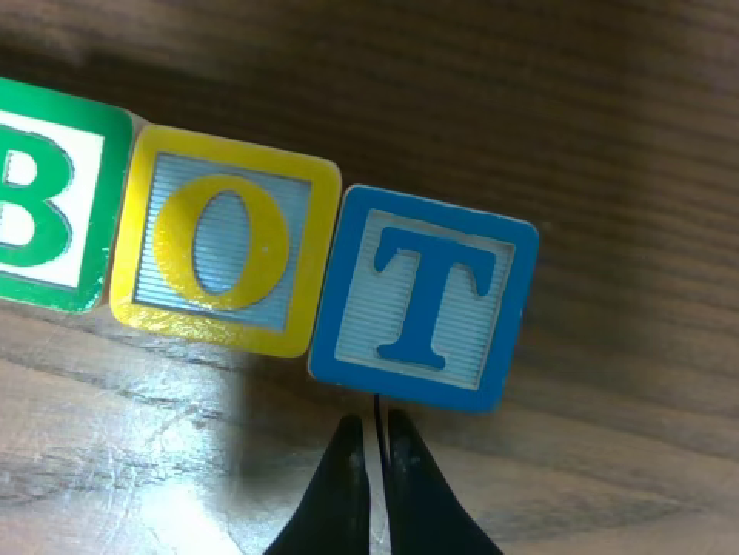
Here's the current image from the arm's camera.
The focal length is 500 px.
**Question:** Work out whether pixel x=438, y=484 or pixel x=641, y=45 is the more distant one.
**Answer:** pixel x=641, y=45

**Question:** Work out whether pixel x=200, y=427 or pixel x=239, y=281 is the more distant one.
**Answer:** pixel x=200, y=427

